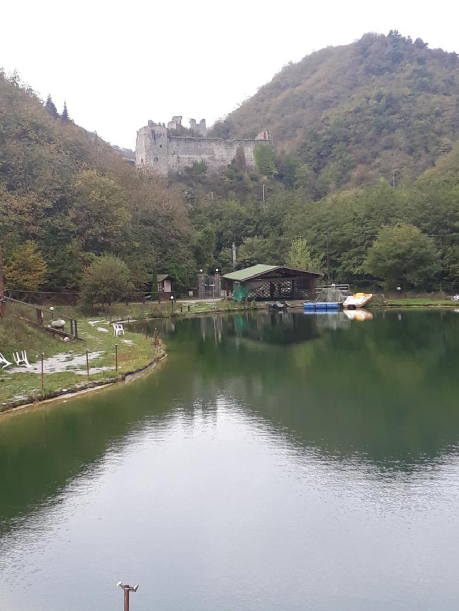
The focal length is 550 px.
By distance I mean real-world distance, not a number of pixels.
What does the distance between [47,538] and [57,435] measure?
14.0 feet

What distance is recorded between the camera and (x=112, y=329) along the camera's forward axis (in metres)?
26.6

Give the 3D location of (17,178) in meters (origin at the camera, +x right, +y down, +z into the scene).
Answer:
(-15.06, -9.01, 38.80)

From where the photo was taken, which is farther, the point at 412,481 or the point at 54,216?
the point at 54,216

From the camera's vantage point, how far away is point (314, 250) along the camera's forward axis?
174 ft

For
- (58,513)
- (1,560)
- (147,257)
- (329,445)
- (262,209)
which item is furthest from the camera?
(262,209)

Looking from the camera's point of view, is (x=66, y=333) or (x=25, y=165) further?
(x=25, y=165)

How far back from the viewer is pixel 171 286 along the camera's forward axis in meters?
48.5

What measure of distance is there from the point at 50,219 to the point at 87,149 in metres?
10.9

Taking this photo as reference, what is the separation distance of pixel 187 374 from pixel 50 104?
2745 inches

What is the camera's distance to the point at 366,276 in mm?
50158

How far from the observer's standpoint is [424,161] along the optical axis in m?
79.2

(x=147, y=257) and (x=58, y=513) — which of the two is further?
(x=147, y=257)

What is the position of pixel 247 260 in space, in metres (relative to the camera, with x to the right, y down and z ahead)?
(1.82, -4.56, 54.74)

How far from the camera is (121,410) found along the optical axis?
1276cm

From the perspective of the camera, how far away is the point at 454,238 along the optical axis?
4725 cm

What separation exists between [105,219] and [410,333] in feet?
82.4

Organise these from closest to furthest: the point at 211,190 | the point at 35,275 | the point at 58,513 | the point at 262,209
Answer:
the point at 58,513 → the point at 35,275 → the point at 262,209 → the point at 211,190

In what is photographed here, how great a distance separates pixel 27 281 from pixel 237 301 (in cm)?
1693

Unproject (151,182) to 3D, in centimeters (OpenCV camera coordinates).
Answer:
(-770, -1223, 5426)

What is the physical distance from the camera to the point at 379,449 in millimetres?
9828

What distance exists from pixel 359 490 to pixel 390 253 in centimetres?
3946

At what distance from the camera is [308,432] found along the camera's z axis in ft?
36.1
